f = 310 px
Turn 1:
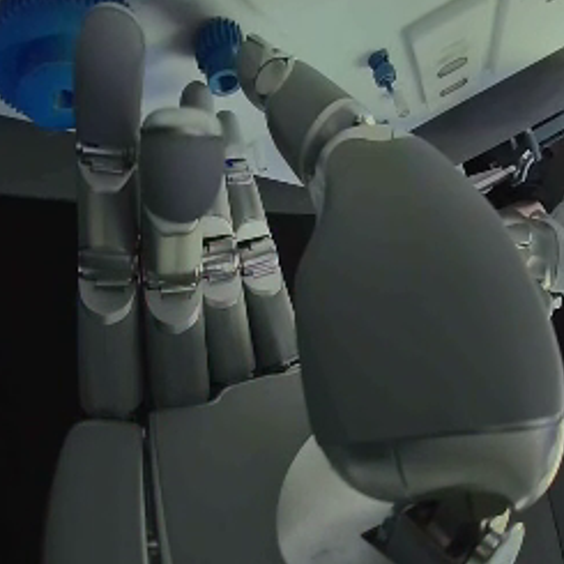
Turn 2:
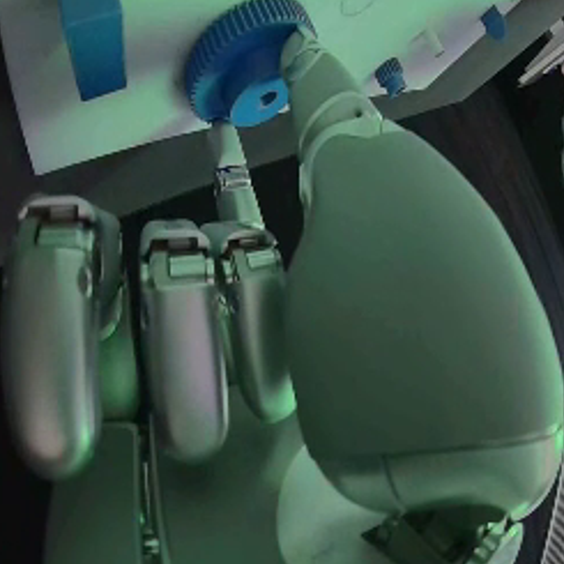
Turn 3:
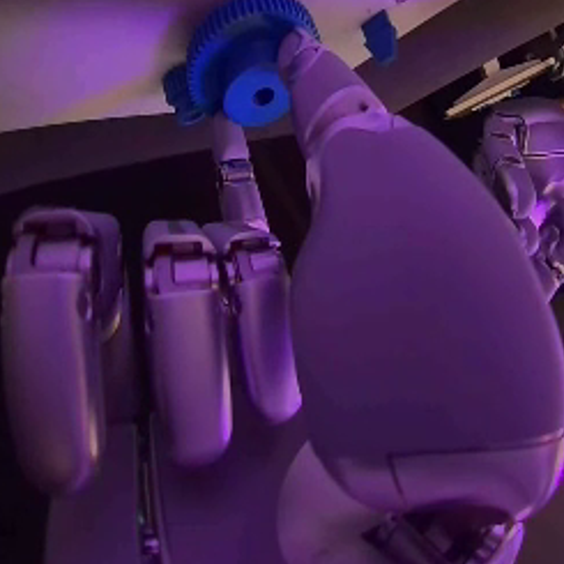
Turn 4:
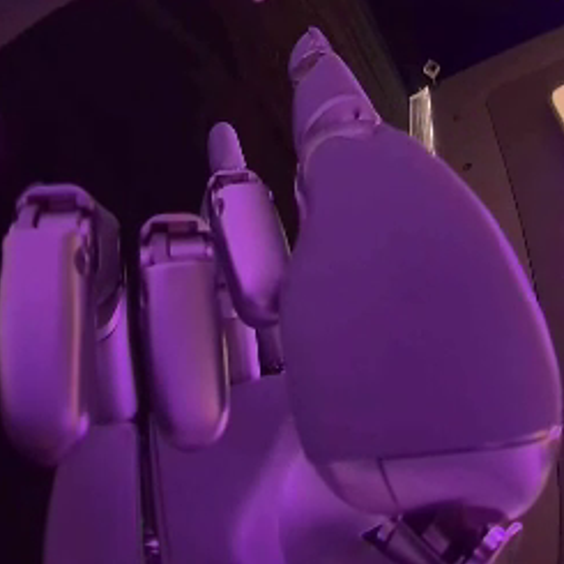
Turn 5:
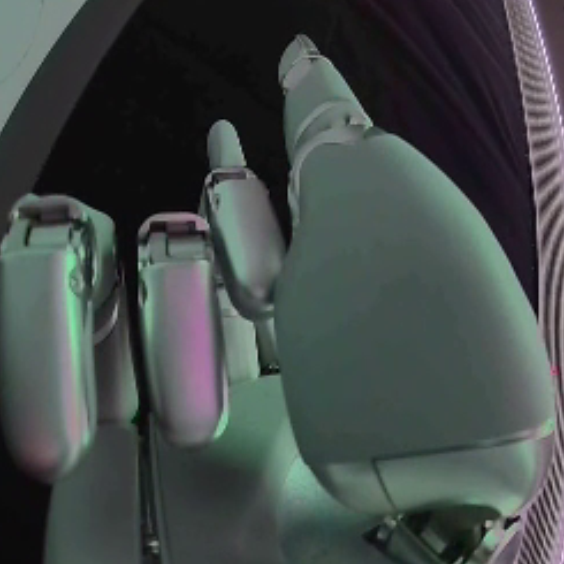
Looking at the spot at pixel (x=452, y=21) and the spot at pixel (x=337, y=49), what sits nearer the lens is the spot at pixel (x=337, y=49).
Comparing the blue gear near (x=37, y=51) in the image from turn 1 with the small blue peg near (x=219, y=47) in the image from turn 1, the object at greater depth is the small blue peg.
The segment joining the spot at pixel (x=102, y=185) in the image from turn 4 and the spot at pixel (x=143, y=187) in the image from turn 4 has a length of 8.8 centimetres.
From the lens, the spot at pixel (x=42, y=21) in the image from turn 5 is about 14.2 centimetres away.
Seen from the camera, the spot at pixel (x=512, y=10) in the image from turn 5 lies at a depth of 153.3 centimetres.
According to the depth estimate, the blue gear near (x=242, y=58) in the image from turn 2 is 10.3 centimetres from the camera.
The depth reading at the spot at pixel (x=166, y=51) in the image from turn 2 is 9.6 centimetres.
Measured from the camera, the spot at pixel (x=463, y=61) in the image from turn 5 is 104.6 centimetres away.
